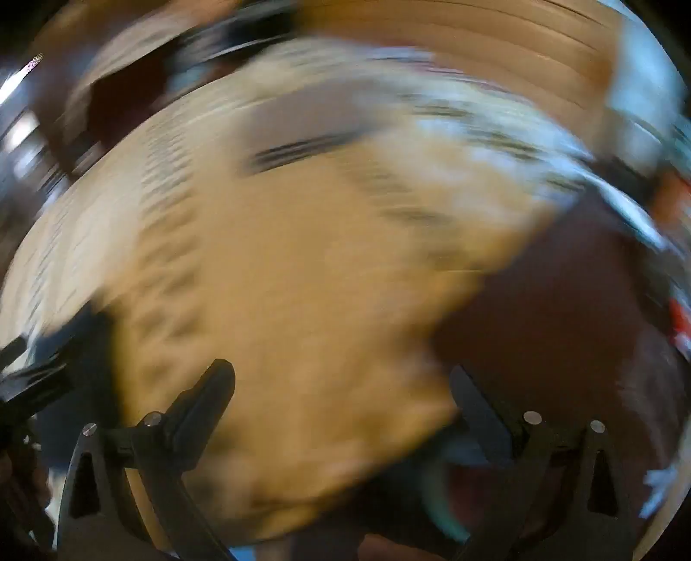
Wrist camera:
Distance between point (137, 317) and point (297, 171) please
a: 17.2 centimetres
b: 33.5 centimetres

b: 33.5 centimetres

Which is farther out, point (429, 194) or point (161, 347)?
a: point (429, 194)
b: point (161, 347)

a: point (429, 194)

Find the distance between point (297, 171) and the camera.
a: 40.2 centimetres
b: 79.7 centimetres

a: 40.2 centimetres

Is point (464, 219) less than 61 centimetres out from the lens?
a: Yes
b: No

a: Yes

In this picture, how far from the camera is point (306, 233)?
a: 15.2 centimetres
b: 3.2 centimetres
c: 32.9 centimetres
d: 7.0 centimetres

c: 32.9 centimetres

